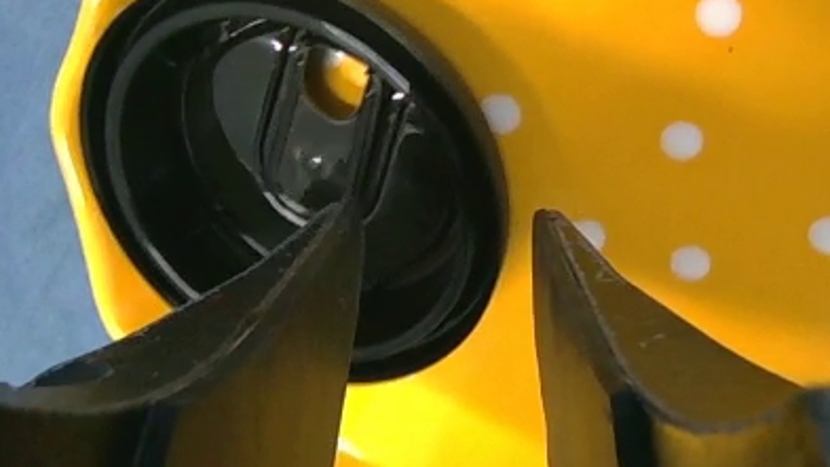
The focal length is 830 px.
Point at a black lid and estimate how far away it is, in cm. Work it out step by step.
Location: (254, 98)
Edge pixels: (87, 74), (504, 248)
Size in pixels = √((504 - 87)² + (248 - 74)²) = 452 px
Actual size ≈ 8.9 cm
Depth = focal length · actual size / size in pixels = 830 · 8.9 / 452 = 16.3 cm
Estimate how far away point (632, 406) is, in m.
0.065
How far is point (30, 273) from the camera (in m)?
0.223
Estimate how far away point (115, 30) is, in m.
0.158
